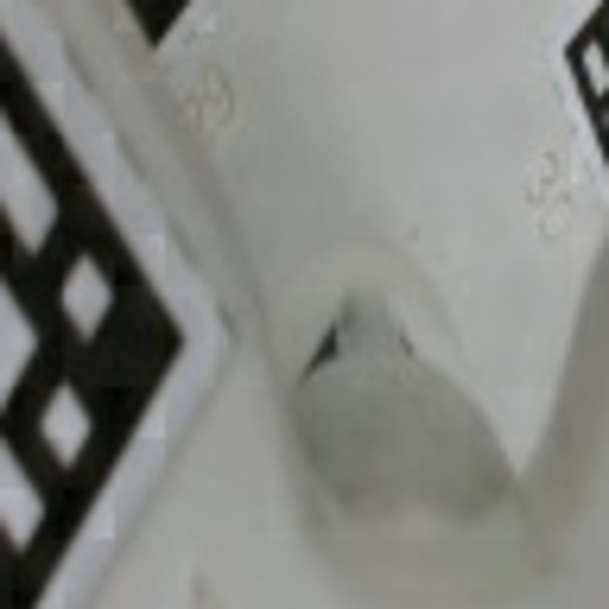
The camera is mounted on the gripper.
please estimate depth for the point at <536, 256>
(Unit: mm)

It's about 178 millimeters away.

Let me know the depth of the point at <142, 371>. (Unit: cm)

Around 7.3 centimeters.

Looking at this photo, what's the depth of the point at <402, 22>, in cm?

It's 17.5 centimeters away.

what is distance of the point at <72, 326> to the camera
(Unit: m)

Somewhere near 0.072 meters.

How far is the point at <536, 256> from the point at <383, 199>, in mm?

They're about 28 millimeters apart.

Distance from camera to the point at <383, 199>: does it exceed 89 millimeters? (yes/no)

yes

